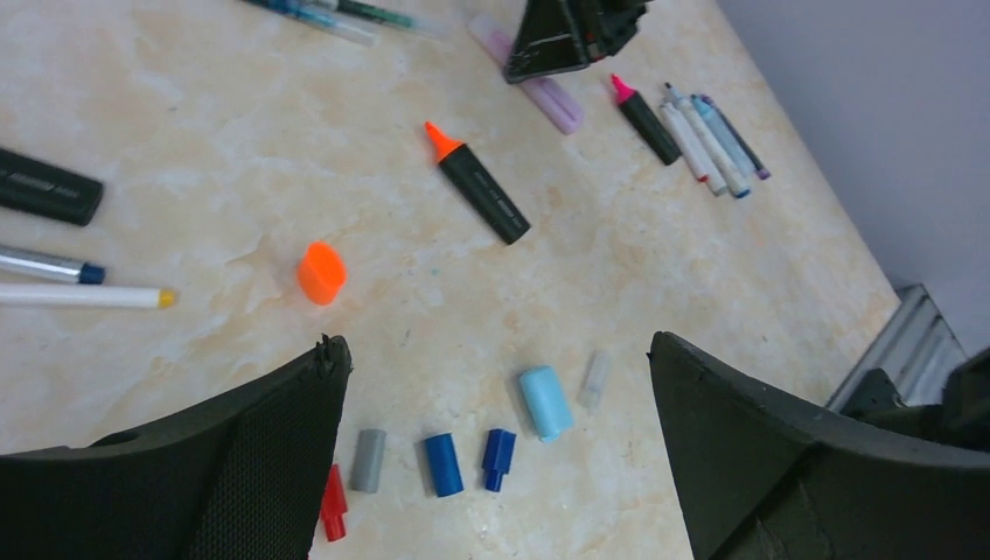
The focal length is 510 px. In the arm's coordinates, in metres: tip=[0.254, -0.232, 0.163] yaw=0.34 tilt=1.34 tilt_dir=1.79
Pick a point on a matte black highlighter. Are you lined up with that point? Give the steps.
Matte black highlighter: pixel (46, 191)
Spot straight below the gripper: (373, 422)
Gap right in the picture ≈ -0.161 m
Gap up in the picture ≈ 0.084 m
Picture right, in the arm's axes = (cos(yaw), sin(yaw)) = (cos(0.34), sin(0.34)) = (0.943, 0.333)
Picture up, in the arm's axes = (-sin(yaw), cos(yaw)) = (-0.333, 0.943)
Move = gap right * picture right + gap up * picture up = -0.161 * (0.943, 0.333) + 0.084 * (-0.333, 0.943) = (-0.180, 0.026) m
Target = tip + move = (0.254, -0.232) + (-0.180, 0.026) = (0.074, -0.206) m
Distance to move = sqrt((-0.180)^2 + 0.026^2) = 0.182 m
Lined up (within 0.02 m)? 0.182 >= 0.02, so no
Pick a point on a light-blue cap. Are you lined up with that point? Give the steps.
Light-blue cap: pixel (537, 382)
Spot straight below the gripper: (373, 422)
Gap right in the picture ≈ 0.092 m
Gap up in the picture ≈ 0.028 m
Picture right, in the arm's axes = (cos(yaw), sin(yaw)) = (cos(0.34), sin(0.34)) = (0.943, 0.333)
Picture up, in the arm's axes = (-sin(yaw), cos(yaw)) = (-0.333, 0.943)
Move = gap right * picture right + gap up * picture up = 0.092 * (0.943, 0.333) + 0.028 * (-0.333, 0.943) = (0.077, 0.057) m
Target = tip + move = (0.254, -0.232) + (0.077, 0.057) = (0.331, -0.175) m
Distance to move = sqrt(0.077^2 + 0.057^2) = 0.096 m
Lined up (within 0.02 m)? 0.096 >= 0.02, so no
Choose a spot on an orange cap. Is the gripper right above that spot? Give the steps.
Orange cap: pixel (321, 273)
Spot straight below the gripper: (373, 422)
Gap right in the picture ≈ -0.042 m
Gap up in the picture ≈ 0.064 m
Picture right, in the arm's axes = (cos(yaw), sin(yaw)) = (cos(0.34), sin(0.34)) = (0.943, 0.333)
Picture up, in the arm's axes = (-sin(yaw), cos(yaw)) = (-0.333, 0.943)
Move = gap right * picture right + gap up * picture up = -0.042 * (0.943, 0.333) + 0.064 * (-0.333, 0.943) = (-0.061, 0.046) m
Target = tip + move = (0.254, -0.232) + (-0.061, 0.046) = (0.193, -0.186) m
Distance to move = sqrt((-0.061)^2 + 0.046^2) = 0.076 m
Lined up (within 0.02 m)? 0.076 >= 0.02, so no
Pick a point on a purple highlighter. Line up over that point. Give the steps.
Purple highlighter: pixel (558, 105)
Spot straight below the gripper: (373, 422)
Gap right in the picture ≈ 0.117 m
Gap up in the picture ≈ 0.258 m
Picture right, in the arm's axes = (cos(yaw), sin(yaw)) = (cos(0.34), sin(0.34)) = (0.943, 0.333)
Picture up, in the arm's axes = (-sin(yaw), cos(yaw)) = (-0.333, 0.943)
Move = gap right * picture right + gap up * picture up = 0.117 * (0.943, 0.333) + 0.258 * (-0.333, 0.943) = (0.024, 0.282) m
Target = tip + move = (0.254, -0.232) + (0.024, 0.282) = (0.278, 0.050) m
Distance to move = sqrt(0.024^2 + 0.282^2) = 0.283 m
Already lined up (within 0.02 m)? 0.283 >= 0.02, so no
